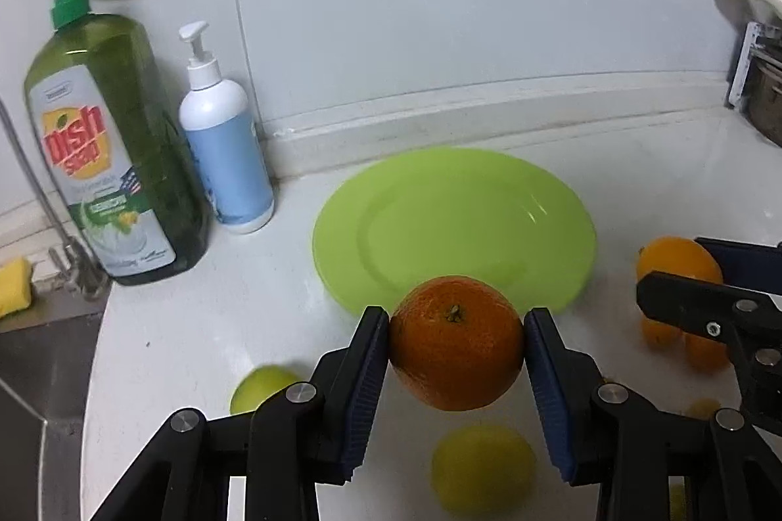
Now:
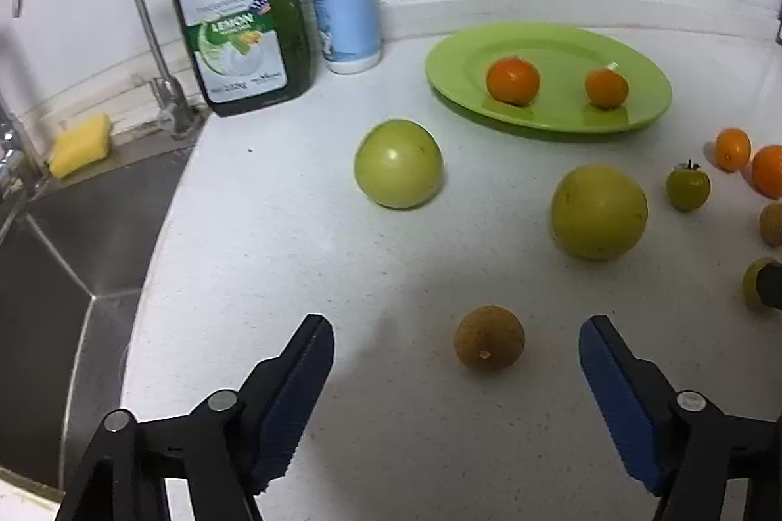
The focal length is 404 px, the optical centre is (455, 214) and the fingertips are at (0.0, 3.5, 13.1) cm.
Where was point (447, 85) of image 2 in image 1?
[331, 280]
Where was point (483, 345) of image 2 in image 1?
out of view
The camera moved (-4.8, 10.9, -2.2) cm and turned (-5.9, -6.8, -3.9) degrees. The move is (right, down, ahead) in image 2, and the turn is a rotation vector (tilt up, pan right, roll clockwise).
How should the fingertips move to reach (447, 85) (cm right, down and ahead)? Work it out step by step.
In image 1: (331, 280)
Lens distortion: small
Without the rotation = (331, 280) rotated by (5.9, 6.8, 3.9) degrees = (380, 230)
Disparity in y = 230 - 85 = 145 px
Pixels from centre = 230 - 214 = 16 px
Depth = (focal length * move down - pixels from centre * move ahead) / disparity = (404 * 10.9 - 16 * (-2.2)) / 145 = (4403.6 - (-35.2)) / 145 = 4438.8 / 145 = 30.6 cm
Right of the camera ~ -0.7 cm
Down from the camera ~ -10.1 cm
From the fingertips = (right, down, depth) - fingertips = (-0.7, -10.1, 30.6) - (0.0, 3.5, 13.1) = (-0.7, -13.6, 17.5) cm
Between the fingers? no
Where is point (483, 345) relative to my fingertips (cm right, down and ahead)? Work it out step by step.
In image 1: out of view, so can't triangulate
Depth ~ 15.3 cm
Right of the camera = (x - centre x) * depth / focal length = (483 - 455) * 15.3 / 404 = 1.1 cm
Down from the camera = (y - centre y) * depth / focal length = (345 - 214) * 15.3 / 404 = 5.0 cm
From the fingertips = (right, down, depth) - fingertips = (1.1, 5.0, 15.3) - (0.0, 3.5, 13.1) = (1.1, 1.5, 2.2) cm
Between the fingers? no
